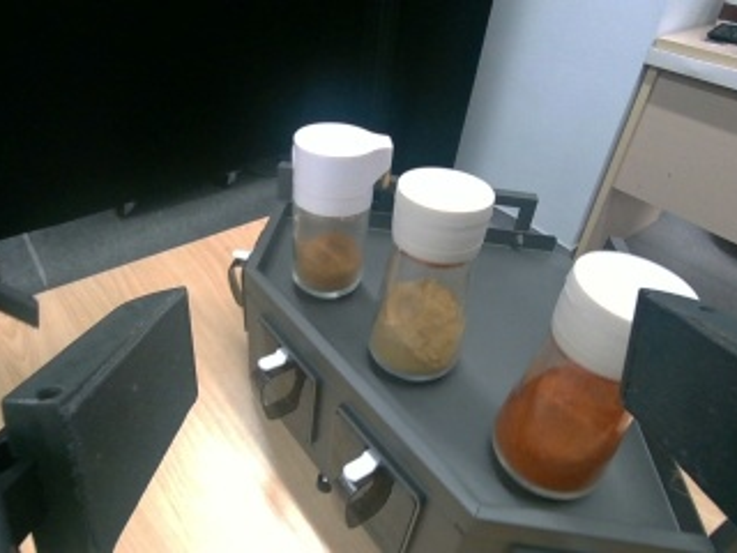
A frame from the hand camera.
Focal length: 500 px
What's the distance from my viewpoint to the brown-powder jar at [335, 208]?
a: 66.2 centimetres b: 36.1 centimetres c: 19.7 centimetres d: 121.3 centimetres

b

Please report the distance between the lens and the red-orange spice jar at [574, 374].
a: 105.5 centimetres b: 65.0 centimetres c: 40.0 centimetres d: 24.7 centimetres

d

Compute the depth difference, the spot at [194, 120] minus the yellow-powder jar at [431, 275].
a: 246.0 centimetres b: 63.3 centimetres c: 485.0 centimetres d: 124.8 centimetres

d

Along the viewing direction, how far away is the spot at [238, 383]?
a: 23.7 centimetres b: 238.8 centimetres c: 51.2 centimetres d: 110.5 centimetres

c

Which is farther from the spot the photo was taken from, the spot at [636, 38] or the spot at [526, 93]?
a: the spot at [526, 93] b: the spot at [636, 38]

a

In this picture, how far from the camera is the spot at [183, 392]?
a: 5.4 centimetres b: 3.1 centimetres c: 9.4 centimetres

c

